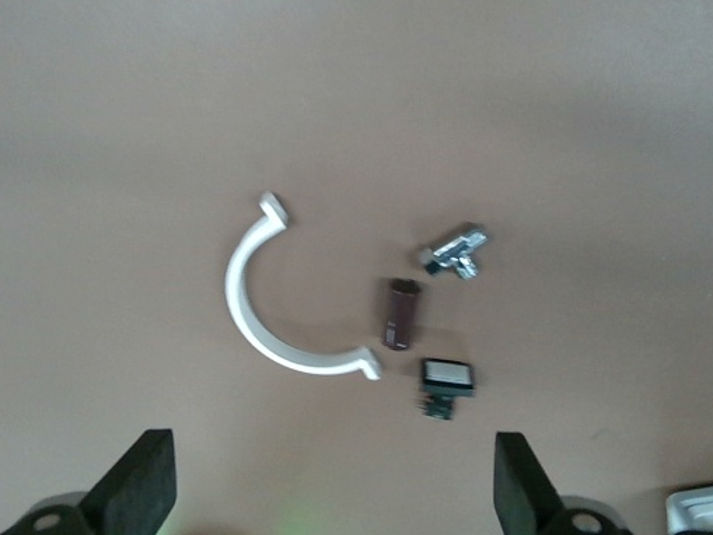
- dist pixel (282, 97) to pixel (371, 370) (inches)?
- 10.2 inches
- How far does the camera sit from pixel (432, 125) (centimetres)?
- 44.3 centimetres
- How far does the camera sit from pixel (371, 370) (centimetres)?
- 51.7 centimetres
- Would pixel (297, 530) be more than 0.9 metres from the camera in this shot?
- no
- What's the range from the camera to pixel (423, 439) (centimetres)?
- 57.8 centimetres
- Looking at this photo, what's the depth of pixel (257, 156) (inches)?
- 18.3 inches
